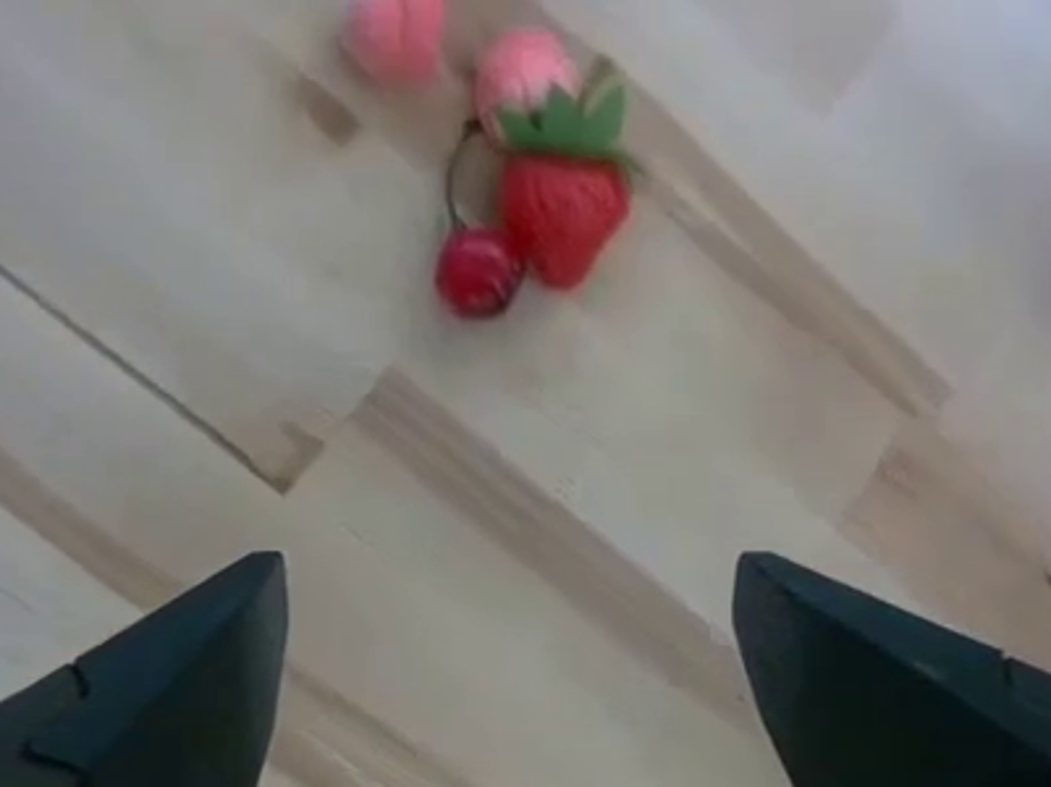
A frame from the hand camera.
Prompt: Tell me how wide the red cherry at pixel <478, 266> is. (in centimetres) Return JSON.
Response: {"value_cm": 2.1}

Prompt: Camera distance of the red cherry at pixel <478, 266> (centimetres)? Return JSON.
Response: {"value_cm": 20.8}

